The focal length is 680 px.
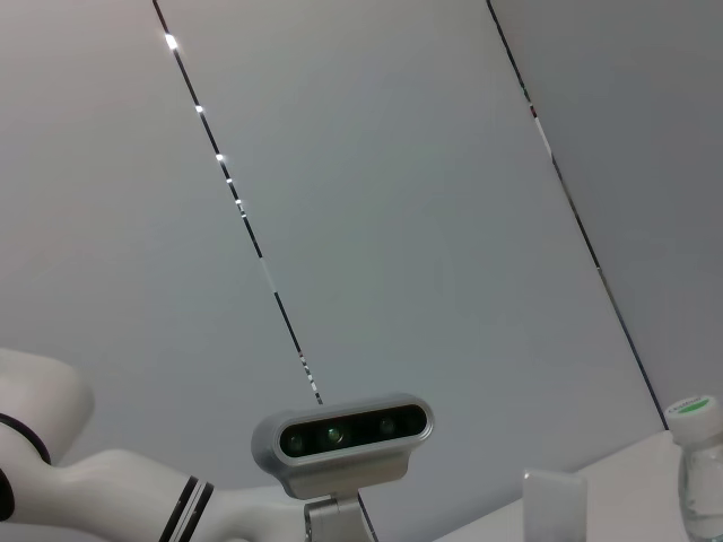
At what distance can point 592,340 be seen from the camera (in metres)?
0.89

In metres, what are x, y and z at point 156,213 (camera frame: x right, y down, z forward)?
(-0.253, -0.070, 0.818)

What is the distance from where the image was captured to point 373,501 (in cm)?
84.7

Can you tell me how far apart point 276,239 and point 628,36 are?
1.474ft

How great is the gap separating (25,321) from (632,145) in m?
0.71

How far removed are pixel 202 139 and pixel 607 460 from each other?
640 mm

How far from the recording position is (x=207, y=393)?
816mm

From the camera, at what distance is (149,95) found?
2.705 ft

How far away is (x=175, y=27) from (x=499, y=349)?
567 millimetres

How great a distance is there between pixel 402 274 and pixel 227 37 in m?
0.36

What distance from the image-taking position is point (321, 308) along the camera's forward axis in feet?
2.78

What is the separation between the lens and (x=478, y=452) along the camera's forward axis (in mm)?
865

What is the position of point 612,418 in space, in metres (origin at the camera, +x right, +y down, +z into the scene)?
(0.314, 0.188, 0.889)

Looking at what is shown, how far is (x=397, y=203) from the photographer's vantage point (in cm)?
86.8

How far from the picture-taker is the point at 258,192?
0.84m

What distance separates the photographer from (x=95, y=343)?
0.80 m

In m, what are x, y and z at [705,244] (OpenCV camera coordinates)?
(0.340, -0.028, 0.698)

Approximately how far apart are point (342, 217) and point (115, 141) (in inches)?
11.14
